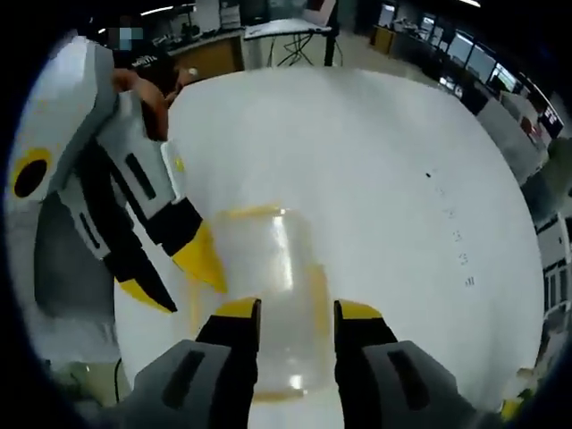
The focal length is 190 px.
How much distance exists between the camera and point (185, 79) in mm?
618

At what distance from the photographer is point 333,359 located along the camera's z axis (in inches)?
6.88

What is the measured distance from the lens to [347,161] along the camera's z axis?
29.3 cm

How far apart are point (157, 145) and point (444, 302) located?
353 millimetres

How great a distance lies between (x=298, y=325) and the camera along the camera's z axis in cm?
19.4

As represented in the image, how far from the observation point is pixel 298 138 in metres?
0.315

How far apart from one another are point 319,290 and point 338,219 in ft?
0.319

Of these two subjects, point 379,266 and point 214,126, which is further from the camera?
point 214,126

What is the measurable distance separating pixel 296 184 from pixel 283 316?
18.0 centimetres

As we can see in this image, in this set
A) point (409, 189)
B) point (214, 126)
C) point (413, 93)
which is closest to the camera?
point (409, 189)

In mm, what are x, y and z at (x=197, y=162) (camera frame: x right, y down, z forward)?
(-170, -99, 296)

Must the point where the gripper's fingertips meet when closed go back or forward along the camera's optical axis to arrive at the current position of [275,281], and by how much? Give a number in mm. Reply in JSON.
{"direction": "forward", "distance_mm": 89}

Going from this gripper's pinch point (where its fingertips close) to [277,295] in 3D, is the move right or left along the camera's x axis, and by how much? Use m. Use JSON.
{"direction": "left", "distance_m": 0.031}

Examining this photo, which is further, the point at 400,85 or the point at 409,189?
the point at 400,85

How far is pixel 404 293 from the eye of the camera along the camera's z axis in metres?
0.205

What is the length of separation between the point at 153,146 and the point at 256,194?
0.662 feet

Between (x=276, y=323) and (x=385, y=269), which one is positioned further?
(x=385, y=269)

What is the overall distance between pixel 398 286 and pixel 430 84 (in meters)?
3.376

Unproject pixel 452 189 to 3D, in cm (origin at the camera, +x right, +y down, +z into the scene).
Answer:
(31.7, -5.5, 27.6)

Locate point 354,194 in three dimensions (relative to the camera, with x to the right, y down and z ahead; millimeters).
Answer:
(89, -34, 267)

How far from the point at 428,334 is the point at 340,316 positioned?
0.704ft

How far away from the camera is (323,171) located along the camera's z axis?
0.284 meters

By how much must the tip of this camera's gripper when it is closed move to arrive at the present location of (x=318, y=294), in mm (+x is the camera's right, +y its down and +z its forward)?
(18, 36, 82)

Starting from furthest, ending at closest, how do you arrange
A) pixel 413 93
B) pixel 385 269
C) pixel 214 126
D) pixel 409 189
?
pixel 413 93, pixel 214 126, pixel 409 189, pixel 385 269

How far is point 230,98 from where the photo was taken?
387 millimetres

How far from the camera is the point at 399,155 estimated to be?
304mm

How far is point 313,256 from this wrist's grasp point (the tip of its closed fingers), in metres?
0.103
